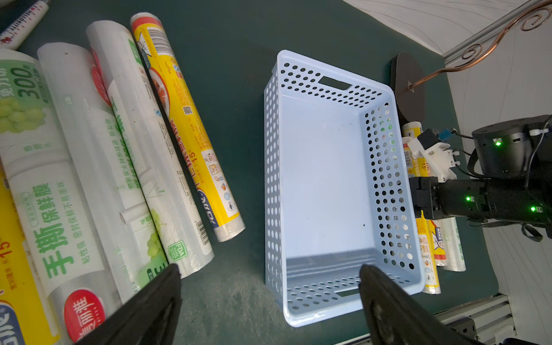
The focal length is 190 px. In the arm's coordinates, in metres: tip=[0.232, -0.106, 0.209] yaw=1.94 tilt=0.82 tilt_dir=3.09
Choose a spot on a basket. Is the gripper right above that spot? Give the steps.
Basket: at (340, 219)
Where the gripper would land: (217, 242)
Gap right in the picture ≈ 0.220 m
Gap up in the picture ≈ 0.032 m
Picture right, in the arm's axes = (cos(yaw), sin(yaw)) = (cos(1.94), sin(1.94)) = (-0.361, 0.933)
Picture up, in the arm's axes = (-sin(yaw), cos(yaw)) = (-0.933, -0.361)
Move = gap right × picture right + gap up × picture up = 0.220 × (-0.361, 0.933) + 0.032 × (-0.933, -0.361) = (-0.109, 0.194) m
Goal = tip + move = (0.232, -0.106) + (-0.109, 0.194) = (0.123, 0.088) m
Length of the move = √((-0.109)² + 0.194²) = 0.223 m
Lined up (within 0.02 m)? 0.223 ≥ 0.02, so no
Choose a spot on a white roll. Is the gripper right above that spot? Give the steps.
White roll: at (179, 224)
Where the gripper would land: (217, 242)
Gap right in the picture ≈ -0.050 m
Gap up in the picture ≈ 0.024 m
Picture right, in the arm's axes = (cos(yaw), sin(yaw)) = (cos(1.94), sin(1.94)) = (-0.361, 0.933)
Picture up, in the arm's axes = (-sin(yaw), cos(yaw)) = (-0.933, -0.361)
Move = gap right × picture right + gap up × picture up = -0.050 × (-0.361, 0.933) + 0.024 × (-0.933, -0.361) = (-0.004, -0.055) m
Goal = tip + move = (0.232, -0.106) + (-0.004, -0.055) = (0.228, -0.161) m
Length of the move = √((-0.004)² + (-0.055)²) = 0.055 m
Lined up (within 0.02 m)? 0.055 ≥ 0.02, so no
